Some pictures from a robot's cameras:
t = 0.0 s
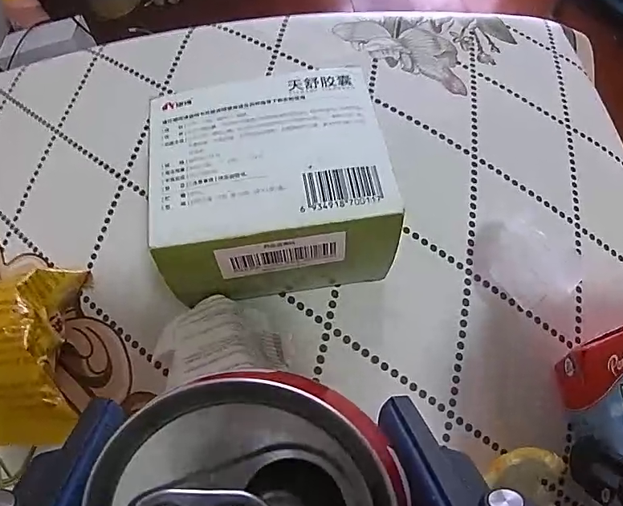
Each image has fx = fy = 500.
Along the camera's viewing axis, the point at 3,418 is 150 millimeters out.
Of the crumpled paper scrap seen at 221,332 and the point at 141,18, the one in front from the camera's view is the crumpled paper scrap seen at 221,332.
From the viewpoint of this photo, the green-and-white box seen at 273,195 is 159 millimeters away.
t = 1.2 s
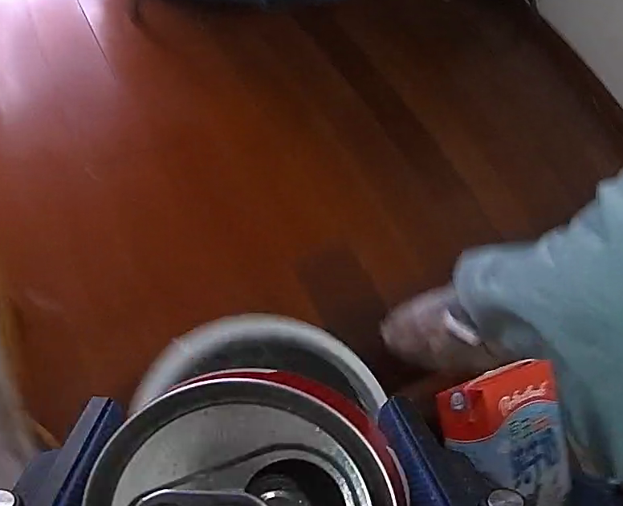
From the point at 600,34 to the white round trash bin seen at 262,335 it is 1771 millimeters.
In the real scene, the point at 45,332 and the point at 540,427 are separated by 663 millimeters, point to point.
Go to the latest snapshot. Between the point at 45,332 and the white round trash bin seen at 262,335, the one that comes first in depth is the white round trash bin seen at 262,335.
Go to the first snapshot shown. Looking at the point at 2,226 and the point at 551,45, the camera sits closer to the point at 2,226.
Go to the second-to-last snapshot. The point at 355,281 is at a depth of 202 millimeters.
